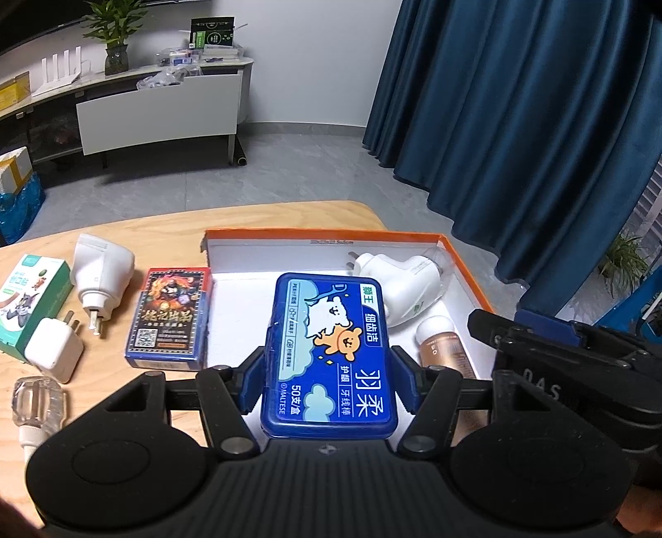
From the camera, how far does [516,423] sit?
6.0 cm

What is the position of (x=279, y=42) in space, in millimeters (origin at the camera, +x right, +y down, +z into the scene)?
(-239, -1150, 1128)

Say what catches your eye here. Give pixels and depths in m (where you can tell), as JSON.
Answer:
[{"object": "orange-rimmed box", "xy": [331, 237], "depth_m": 0.271}, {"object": "small white charger", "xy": [53, 354]}, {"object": "card deck box", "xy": [170, 316], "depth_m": 0.209}, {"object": "white plug adapter", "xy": [101, 275], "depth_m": 0.196}, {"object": "green carton", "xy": [29, 297]}, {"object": "wooden table", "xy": [124, 225], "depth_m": 0.297}]

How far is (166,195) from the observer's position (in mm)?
991

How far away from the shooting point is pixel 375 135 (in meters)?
1.483

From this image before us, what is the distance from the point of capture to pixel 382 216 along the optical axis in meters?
1.137

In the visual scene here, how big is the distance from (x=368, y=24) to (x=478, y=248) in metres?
1.220

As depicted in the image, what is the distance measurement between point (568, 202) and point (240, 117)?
1.210 meters

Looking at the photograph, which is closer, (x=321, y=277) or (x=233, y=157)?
(x=321, y=277)

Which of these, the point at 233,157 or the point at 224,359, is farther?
the point at 233,157

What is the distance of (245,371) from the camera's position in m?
0.112

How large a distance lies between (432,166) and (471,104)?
1.280ft

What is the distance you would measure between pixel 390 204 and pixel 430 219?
17.4 centimetres

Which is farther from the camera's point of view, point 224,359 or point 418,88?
point 418,88

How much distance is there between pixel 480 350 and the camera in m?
0.244

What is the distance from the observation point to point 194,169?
1139 millimetres

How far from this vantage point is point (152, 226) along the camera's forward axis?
0.302 m

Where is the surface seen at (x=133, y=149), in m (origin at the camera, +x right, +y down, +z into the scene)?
(-0.965, -0.660, 1.190)
